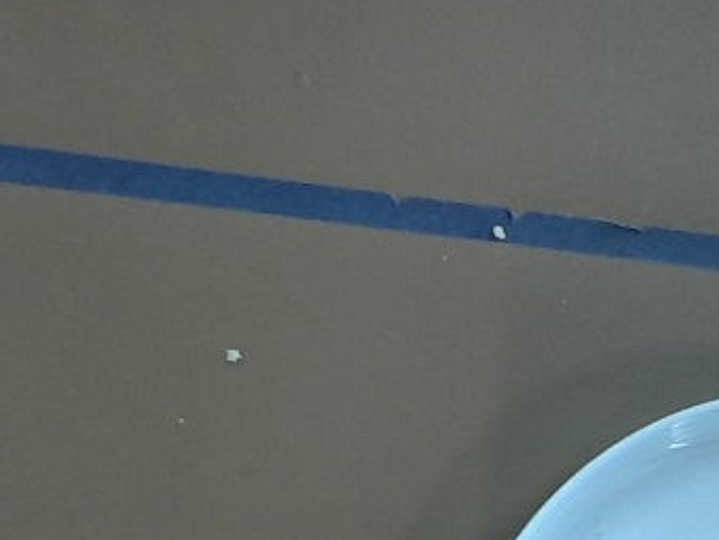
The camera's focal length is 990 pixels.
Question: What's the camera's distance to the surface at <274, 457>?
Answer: 0.248 meters.

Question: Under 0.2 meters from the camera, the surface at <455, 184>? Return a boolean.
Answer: False

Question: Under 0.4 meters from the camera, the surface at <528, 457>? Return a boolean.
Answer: True

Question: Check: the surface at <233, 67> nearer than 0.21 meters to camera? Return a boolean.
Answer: False

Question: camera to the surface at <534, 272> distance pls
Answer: 0.267 meters.

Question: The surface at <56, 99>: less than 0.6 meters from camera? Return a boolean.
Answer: True

